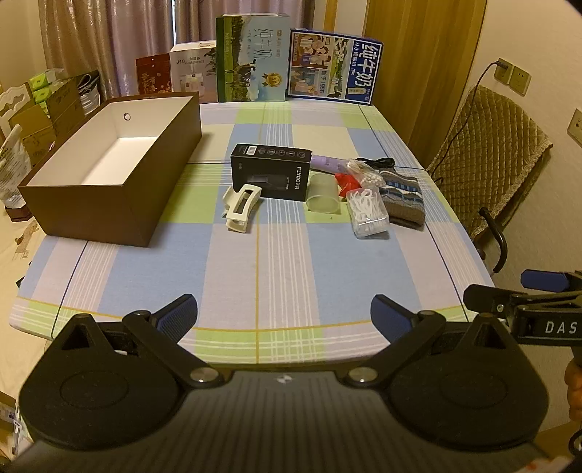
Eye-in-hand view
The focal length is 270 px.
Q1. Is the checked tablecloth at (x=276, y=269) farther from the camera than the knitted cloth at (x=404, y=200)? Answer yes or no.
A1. No.

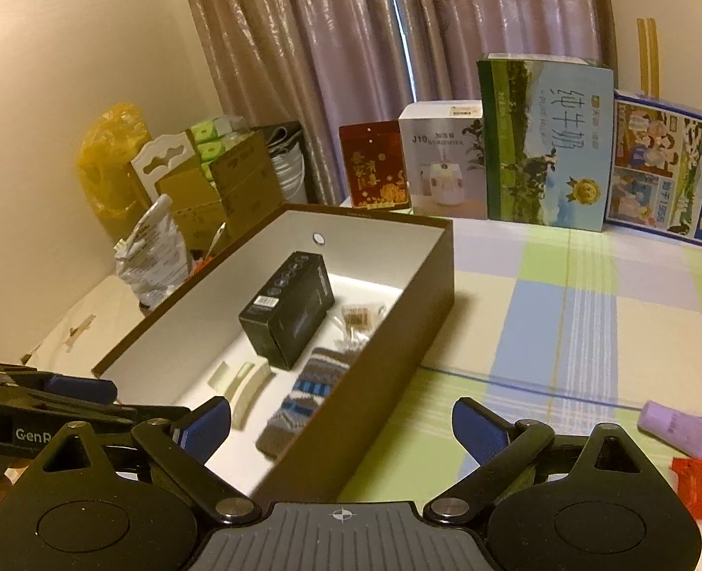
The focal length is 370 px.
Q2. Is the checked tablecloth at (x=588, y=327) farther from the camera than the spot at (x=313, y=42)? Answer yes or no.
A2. No.

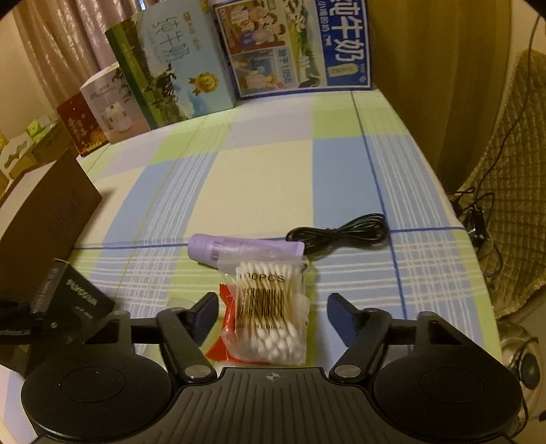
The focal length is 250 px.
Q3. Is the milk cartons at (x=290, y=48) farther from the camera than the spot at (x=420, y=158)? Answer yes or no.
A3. Yes.

